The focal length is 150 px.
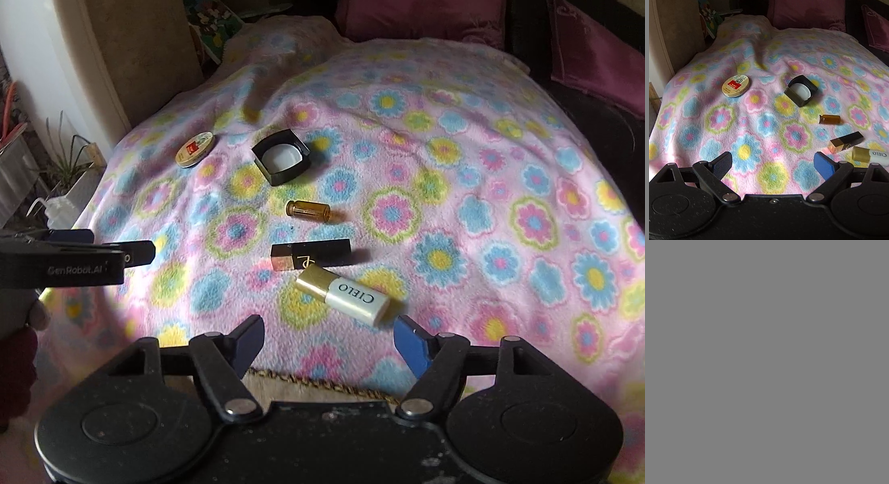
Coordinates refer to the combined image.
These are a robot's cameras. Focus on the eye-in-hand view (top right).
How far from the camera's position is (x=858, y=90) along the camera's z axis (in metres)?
0.359

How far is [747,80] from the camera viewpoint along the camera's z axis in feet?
1.133

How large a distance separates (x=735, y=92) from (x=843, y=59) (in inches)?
16.02

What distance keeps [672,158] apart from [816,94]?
1.146 feet

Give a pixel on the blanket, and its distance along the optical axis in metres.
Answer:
(752, 113), 0.306 metres

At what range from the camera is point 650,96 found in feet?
1.248

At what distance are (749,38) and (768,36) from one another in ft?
0.648

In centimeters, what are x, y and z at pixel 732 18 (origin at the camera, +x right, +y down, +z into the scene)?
(-21.0, -56.4, 65.4)

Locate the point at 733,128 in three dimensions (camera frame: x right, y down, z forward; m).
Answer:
(-0.071, 0.018, 0.284)

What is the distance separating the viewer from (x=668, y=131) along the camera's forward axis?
0.276 m

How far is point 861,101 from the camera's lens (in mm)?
344

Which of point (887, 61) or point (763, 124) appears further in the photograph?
point (887, 61)

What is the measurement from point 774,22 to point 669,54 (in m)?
0.781

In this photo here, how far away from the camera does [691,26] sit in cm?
46.6

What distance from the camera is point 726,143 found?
262 millimetres

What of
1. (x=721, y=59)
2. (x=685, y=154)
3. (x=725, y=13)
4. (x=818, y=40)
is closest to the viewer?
(x=685, y=154)

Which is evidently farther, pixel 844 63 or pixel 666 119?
pixel 844 63

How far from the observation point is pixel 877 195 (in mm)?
47
